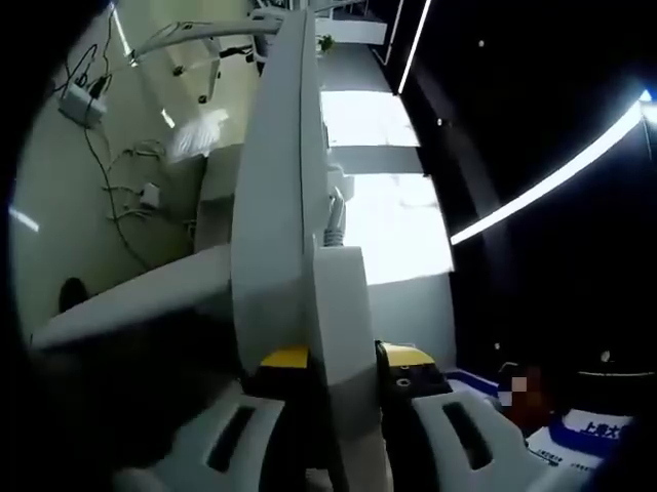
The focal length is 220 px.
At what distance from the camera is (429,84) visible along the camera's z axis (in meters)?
2.74

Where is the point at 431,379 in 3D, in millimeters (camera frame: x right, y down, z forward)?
(35, 54, 68)

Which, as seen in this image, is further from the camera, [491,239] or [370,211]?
[370,211]

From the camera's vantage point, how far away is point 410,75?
10.606 ft

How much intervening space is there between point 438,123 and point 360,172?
5.194ft

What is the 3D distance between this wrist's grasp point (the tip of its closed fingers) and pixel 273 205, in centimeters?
8.7

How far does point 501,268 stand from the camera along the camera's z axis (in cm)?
209.6

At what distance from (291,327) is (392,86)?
5436mm

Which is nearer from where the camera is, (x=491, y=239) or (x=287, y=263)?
(x=287, y=263)

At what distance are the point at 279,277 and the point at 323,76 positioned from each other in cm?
544.8

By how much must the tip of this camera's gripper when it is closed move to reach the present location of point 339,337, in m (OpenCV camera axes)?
(0.000, -0.010, -0.036)

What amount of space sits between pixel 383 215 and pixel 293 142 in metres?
2.98

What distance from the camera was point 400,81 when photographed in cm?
336.4

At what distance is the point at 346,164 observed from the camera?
10.527 feet

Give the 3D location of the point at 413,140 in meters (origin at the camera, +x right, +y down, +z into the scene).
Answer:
(1.283, -1.948, 3.535)

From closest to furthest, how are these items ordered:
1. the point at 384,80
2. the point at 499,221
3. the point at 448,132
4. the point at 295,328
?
1. the point at 295,328
2. the point at 499,221
3. the point at 448,132
4. the point at 384,80

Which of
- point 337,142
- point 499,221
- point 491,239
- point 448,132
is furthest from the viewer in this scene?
point 337,142

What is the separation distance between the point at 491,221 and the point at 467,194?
0.84 metres

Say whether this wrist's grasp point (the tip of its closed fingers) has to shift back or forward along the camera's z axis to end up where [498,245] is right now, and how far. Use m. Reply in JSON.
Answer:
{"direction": "forward", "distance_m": 2.005}

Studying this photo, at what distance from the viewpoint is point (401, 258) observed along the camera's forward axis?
2889mm

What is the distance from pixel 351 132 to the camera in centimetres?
347.9

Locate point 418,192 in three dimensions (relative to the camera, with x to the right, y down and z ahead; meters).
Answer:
(1.167, -0.840, 3.189)

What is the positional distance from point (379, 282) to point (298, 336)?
2.76m

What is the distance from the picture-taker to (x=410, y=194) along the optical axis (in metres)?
3.17

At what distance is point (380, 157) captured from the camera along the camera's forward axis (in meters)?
3.30

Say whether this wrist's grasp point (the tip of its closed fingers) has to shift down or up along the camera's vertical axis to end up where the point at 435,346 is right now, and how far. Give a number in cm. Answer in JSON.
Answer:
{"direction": "down", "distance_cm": 137.8}

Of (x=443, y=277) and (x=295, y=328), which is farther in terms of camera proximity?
(x=443, y=277)
